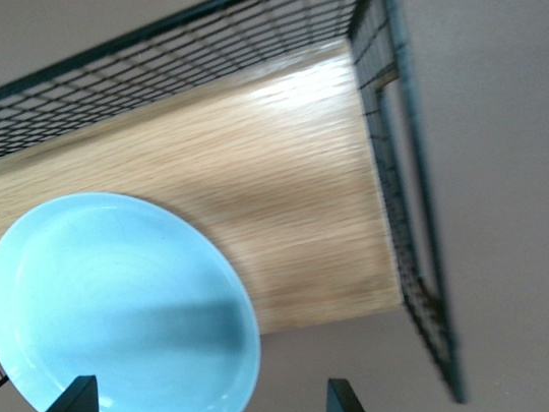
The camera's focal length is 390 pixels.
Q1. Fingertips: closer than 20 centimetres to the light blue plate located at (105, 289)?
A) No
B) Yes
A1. B

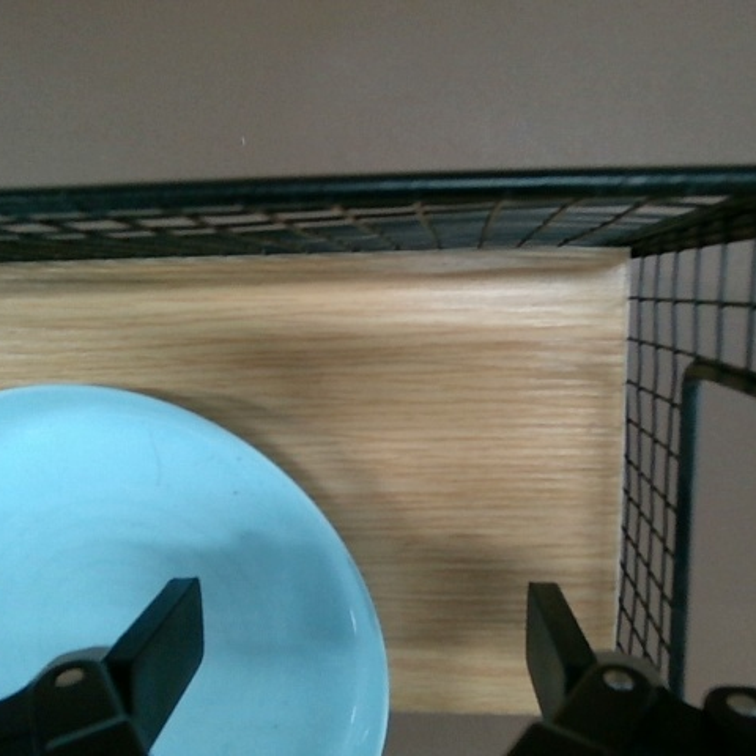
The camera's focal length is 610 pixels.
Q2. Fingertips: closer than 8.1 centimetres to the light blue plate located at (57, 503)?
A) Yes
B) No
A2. B

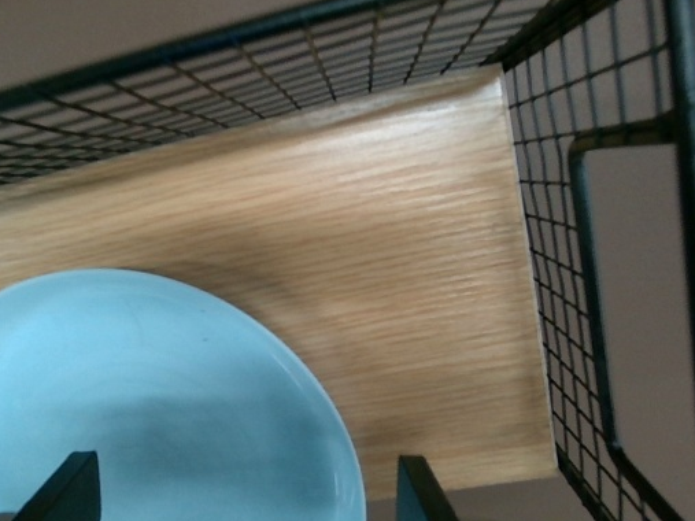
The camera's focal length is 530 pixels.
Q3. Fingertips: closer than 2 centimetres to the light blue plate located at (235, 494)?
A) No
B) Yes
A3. A

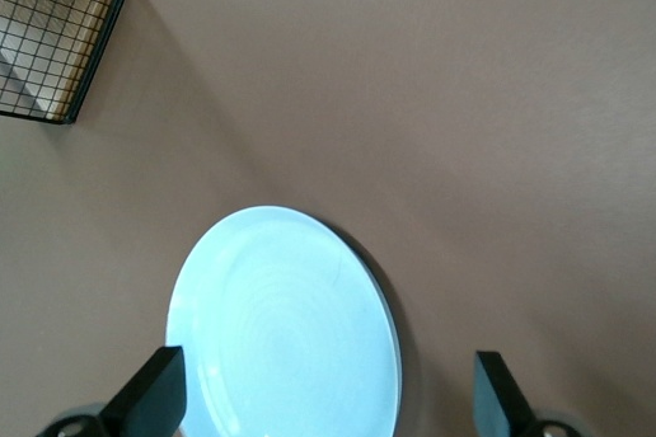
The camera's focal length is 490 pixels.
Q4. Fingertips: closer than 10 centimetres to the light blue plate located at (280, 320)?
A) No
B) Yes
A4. A

